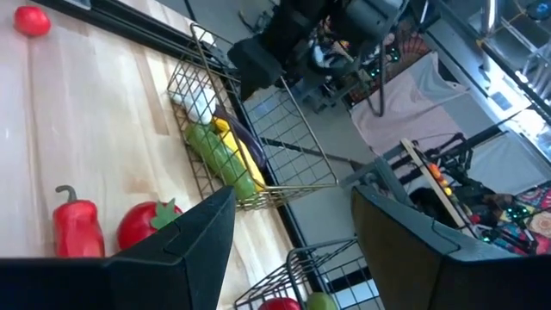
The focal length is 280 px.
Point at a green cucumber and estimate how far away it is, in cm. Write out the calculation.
Pixel: (222, 162)
Opposite edges: (188, 125), (252, 194)
Apparent span = sqrt((252 - 188)**2 + (194 - 125)**2) = 94 px
Actual span ~ 14.5 cm
Distance from the camera = focal length * actual span / apparent span = 280 * 14.5 / 94 = 43.2 cm
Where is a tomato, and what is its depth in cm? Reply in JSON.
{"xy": [151, 214], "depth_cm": 26.4}
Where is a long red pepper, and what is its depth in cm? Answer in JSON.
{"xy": [79, 236], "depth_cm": 23.5}
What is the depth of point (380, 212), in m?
0.087
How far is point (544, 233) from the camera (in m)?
2.656
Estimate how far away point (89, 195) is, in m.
0.292
